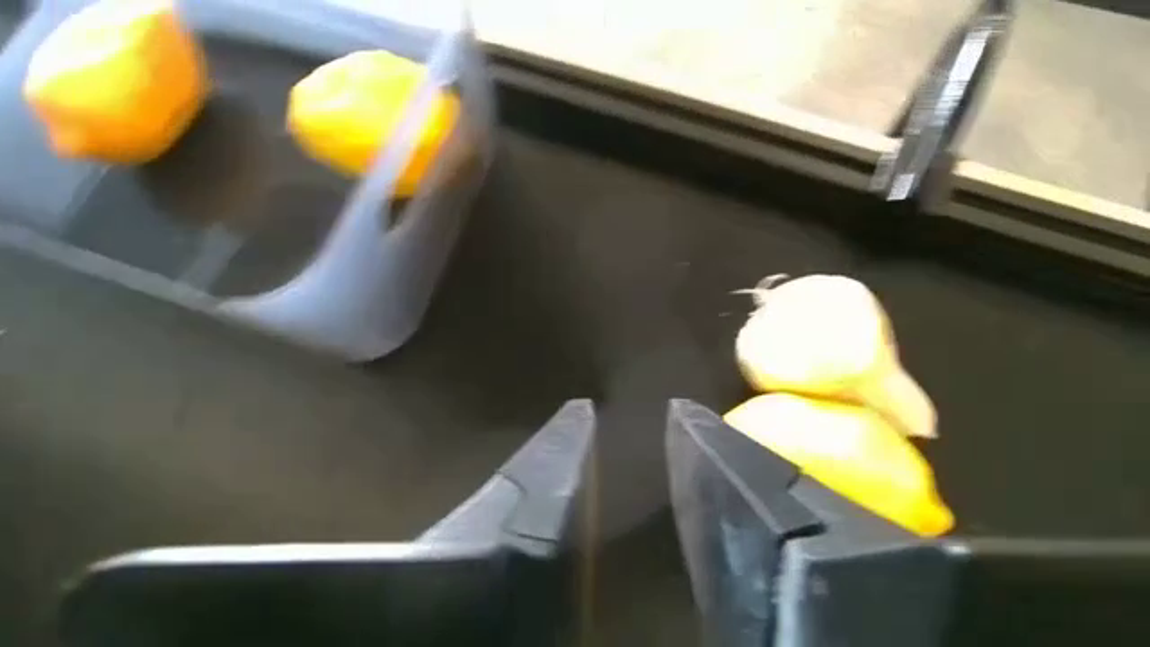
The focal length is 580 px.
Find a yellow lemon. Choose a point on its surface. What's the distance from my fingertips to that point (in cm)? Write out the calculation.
Where the fingertips would meet: pixel (641, 424), depth ≈ 10.9 cm
Yellow lemon: pixel (117, 70), depth ≈ 23.1 cm
Ahead = object depth − fingertip depth = 23.1 − 10.9 = 12.2 cm
Right of the fingertips ≈ -19.9 cm
Down from the fingertips ≈ -12.1 cm
Straight-line distance = √(ahead² + right² + down²) = √(12.2² + (-19.9)² + (-12.1)²) = 26.3 cm
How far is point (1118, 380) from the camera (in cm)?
21.0
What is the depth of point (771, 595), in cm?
6.2
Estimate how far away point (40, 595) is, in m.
0.210
